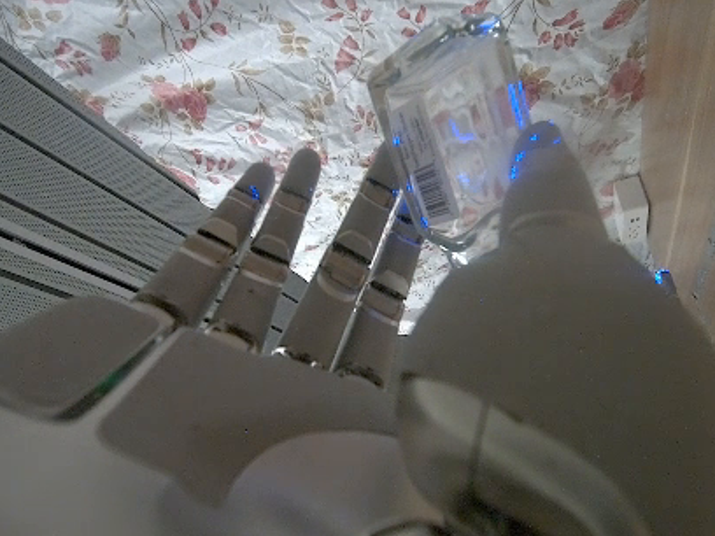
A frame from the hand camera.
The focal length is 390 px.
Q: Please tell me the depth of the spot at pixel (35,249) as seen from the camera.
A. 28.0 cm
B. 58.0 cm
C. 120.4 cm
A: C. 120.4 cm
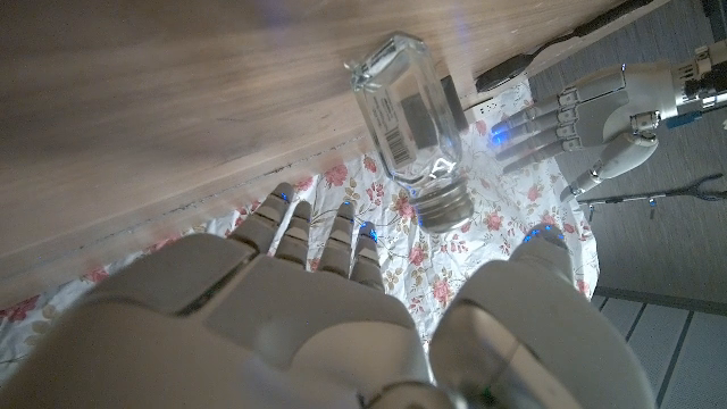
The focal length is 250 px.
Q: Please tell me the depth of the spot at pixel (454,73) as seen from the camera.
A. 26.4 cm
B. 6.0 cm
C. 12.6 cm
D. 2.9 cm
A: A. 26.4 cm
